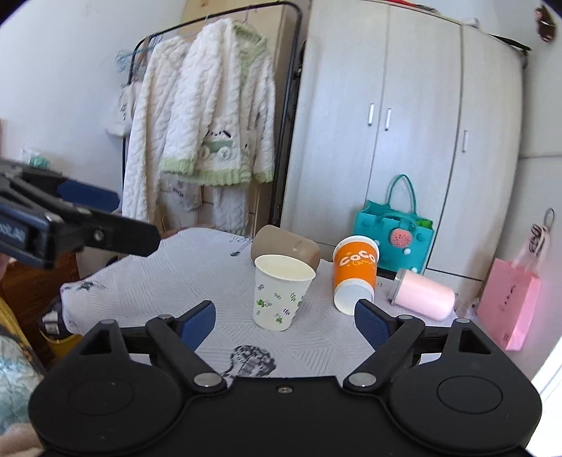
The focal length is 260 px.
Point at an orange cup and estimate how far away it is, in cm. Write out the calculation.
Position in the image: (355, 256)
Opposite edges: (334, 275), (376, 275)
Size in pixels = 376 − 334 = 42 px
Actual size ≈ 6.7 cm
Distance = focal length × actual size / size in pixels = 260 × 6.7 / 42 = 41.5 cm
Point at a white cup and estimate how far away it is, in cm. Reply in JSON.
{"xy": [283, 278], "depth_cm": 28.9}
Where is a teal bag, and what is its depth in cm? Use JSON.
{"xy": [403, 237], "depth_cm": 86.2}
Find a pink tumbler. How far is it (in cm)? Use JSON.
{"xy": [416, 292], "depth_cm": 38.9}
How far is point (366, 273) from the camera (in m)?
0.38
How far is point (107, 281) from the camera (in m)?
0.34
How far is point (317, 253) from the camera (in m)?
0.43
